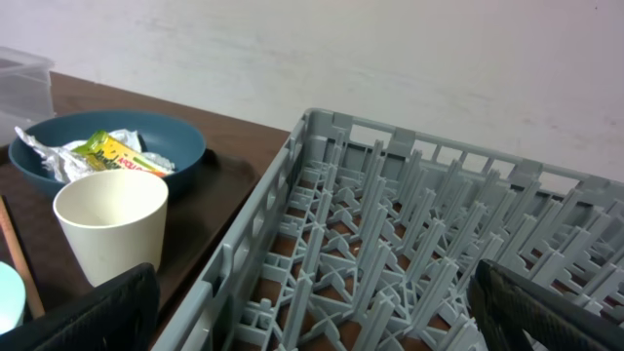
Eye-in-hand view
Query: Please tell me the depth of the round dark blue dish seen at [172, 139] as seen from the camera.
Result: about 46.1 cm
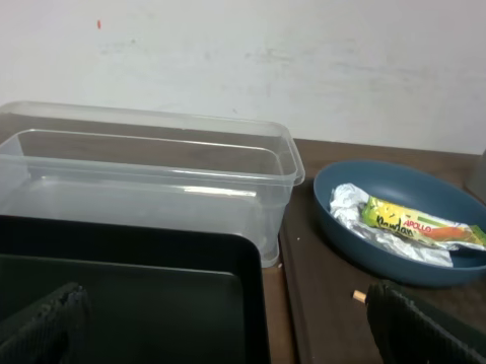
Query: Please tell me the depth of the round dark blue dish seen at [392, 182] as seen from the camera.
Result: about 44.1 cm
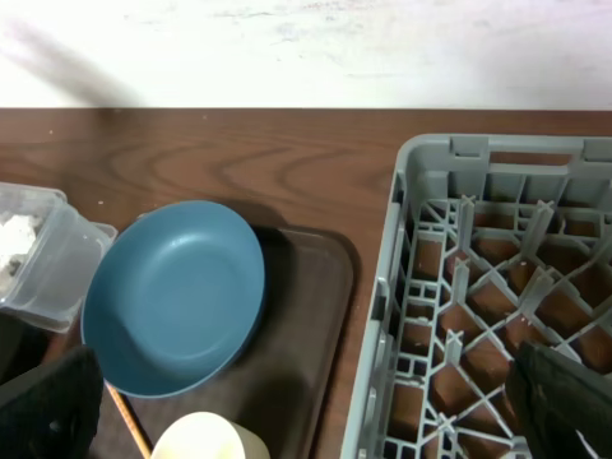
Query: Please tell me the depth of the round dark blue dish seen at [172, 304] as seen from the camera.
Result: about 45.3 cm
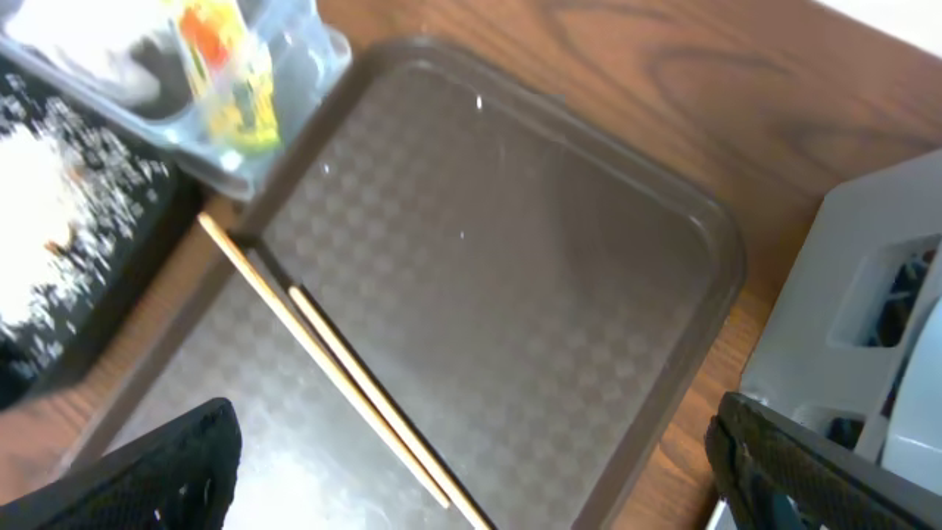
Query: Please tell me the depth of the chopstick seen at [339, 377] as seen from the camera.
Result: about 30.9 cm
